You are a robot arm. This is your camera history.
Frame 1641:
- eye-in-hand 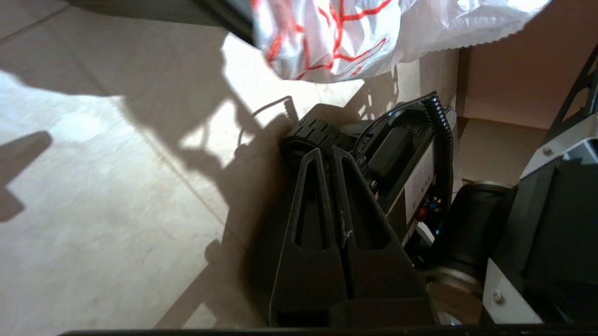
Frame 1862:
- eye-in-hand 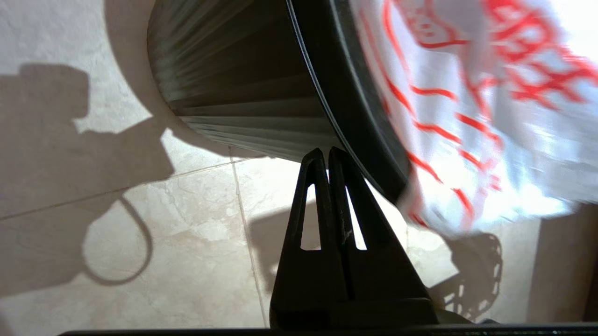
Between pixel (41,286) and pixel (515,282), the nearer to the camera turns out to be pixel (41,286).
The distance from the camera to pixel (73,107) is 14.0 inches.
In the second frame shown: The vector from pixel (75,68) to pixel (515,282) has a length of 40.3 inches.
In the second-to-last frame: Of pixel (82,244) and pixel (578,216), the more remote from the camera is pixel (82,244).
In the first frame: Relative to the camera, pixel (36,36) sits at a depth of 11.3 inches.
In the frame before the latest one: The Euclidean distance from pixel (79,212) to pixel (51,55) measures 6.5 inches.
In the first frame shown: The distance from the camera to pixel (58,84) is 11.9 inches.
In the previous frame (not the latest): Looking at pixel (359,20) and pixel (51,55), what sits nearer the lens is pixel (359,20).
